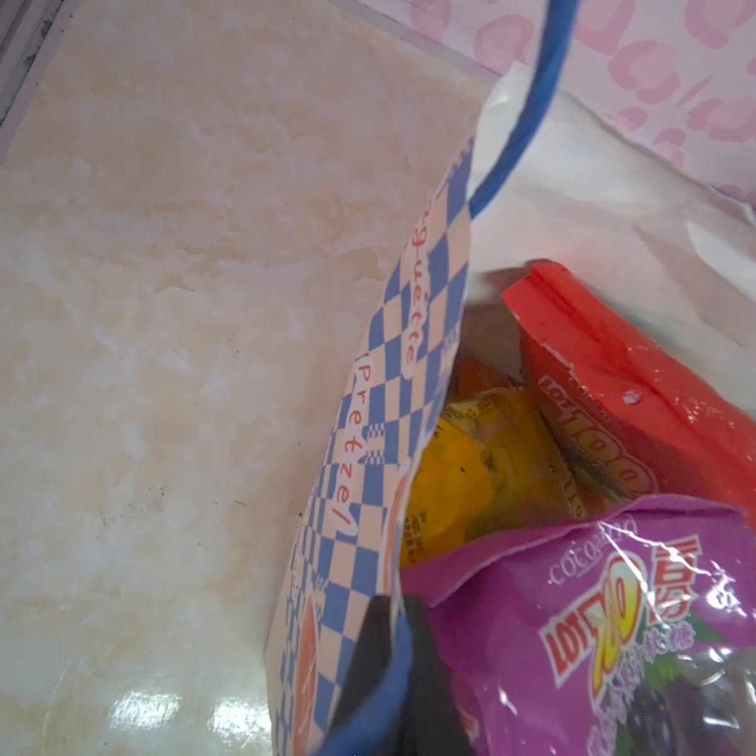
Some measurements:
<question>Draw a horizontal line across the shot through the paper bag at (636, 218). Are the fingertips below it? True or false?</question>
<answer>true</answer>
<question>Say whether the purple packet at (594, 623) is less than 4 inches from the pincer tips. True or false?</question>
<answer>true</answer>
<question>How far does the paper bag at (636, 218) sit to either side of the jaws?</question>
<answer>right by 3.6 inches</answer>
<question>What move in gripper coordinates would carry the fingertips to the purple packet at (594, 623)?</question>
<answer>right by 2.4 inches / down by 1.2 inches / forward by 0.8 inches</answer>
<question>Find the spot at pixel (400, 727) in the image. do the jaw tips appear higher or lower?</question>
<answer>higher</answer>
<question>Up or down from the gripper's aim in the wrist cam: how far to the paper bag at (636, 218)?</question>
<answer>up by 2.6 inches</answer>
